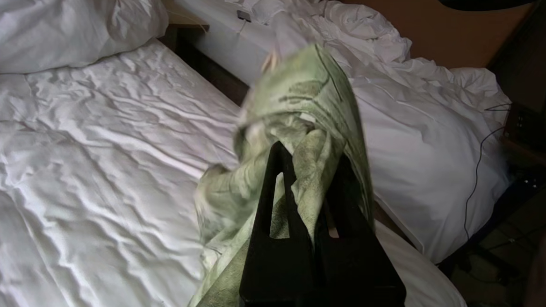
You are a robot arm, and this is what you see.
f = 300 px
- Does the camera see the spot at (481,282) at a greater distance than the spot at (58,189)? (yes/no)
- yes
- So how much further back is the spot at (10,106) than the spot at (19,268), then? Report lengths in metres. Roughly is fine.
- 0.2 m
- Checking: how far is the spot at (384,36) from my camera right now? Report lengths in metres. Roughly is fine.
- 1.7 m
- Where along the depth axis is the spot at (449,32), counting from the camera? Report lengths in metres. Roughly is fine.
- 1.7 m
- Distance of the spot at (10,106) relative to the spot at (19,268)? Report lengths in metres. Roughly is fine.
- 0.4 m
